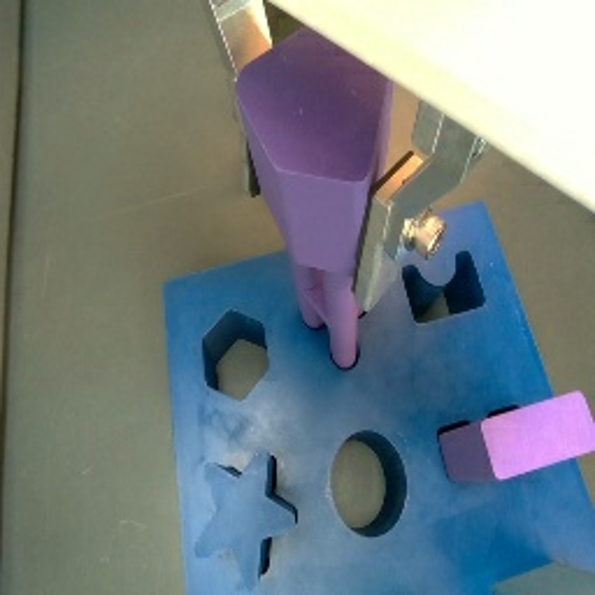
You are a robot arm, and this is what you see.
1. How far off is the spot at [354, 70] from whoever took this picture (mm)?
134 millimeters from the camera.
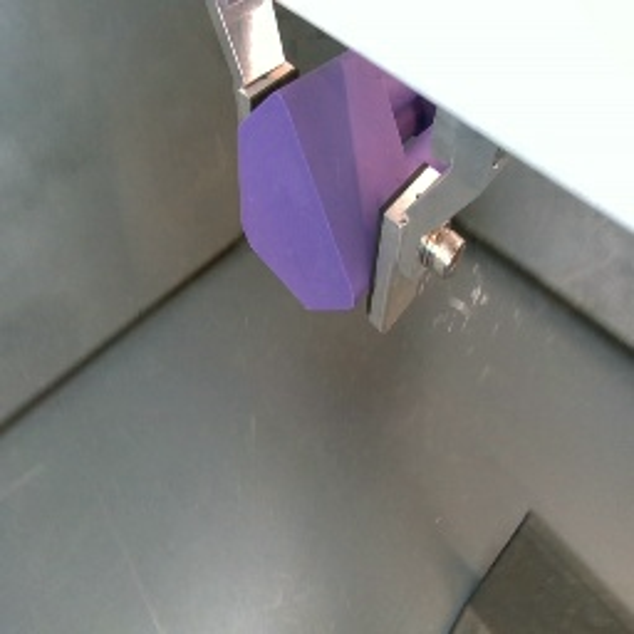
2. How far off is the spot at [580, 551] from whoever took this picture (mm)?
177 millimeters from the camera.
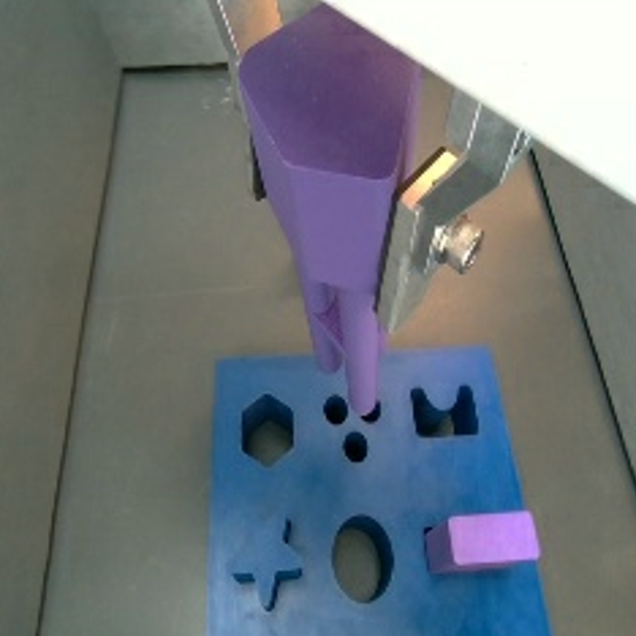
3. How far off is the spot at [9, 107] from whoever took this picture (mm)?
388 millimeters from the camera.
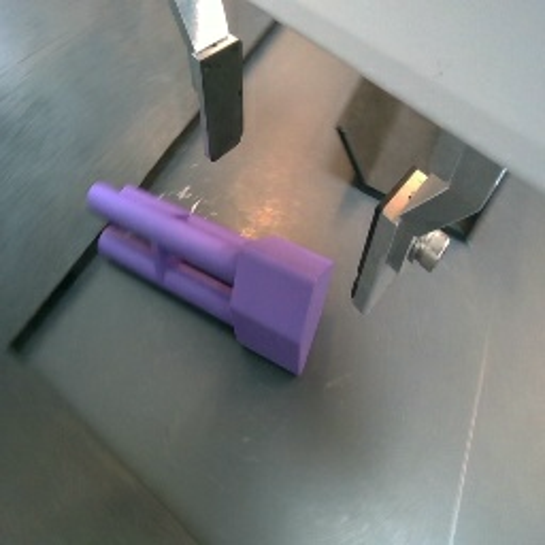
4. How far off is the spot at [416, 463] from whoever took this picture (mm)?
175 millimeters from the camera.
